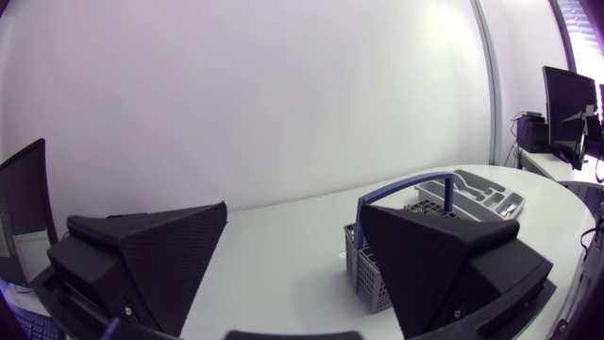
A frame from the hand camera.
Estimate depth: the spot at (327, 280). Use metres. Roughly is fine. around 0.39 m
How far does the spot at (434, 257) lie from the point of view of this shot, in metres? Roughly is fine. around 0.05 m
Need depth of the spot at (426, 202) from the camera. Use metres. Roughly is fine. around 0.41 m
Which of the spot at (259, 295) and the spot at (218, 183) is at the greater distance from the camera? the spot at (218, 183)
In this photo, does the spot at (391, 286) lie less than 0.2 m from the point the shot was taken from? Write 1 for yes and 0 for no. 1
